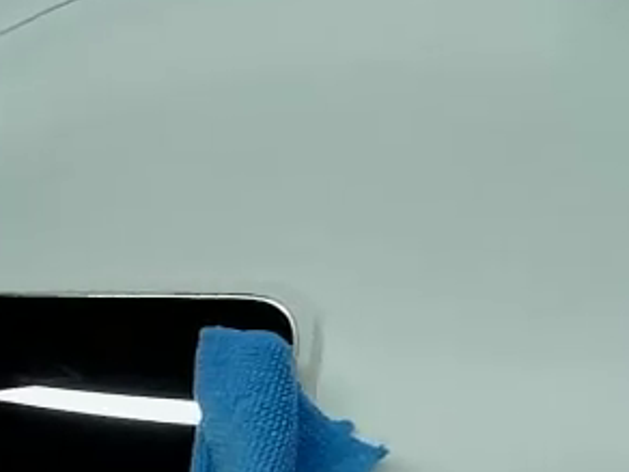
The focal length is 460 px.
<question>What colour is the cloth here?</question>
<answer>The cloth is blue.</answer>
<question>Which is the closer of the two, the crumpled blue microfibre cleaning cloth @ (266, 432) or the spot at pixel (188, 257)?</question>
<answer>crumpled blue microfibre cleaning cloth @ (266, 432)</answer>
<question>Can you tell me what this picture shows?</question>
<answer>A textured blue cloth lies over the corner of a shiny black object with rounded edges, on a plain pale grey-green surface.</answer>
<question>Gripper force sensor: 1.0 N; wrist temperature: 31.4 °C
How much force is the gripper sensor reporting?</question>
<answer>1.0 N</answer>
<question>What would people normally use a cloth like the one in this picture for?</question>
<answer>Wiping and cleaning things</answer>
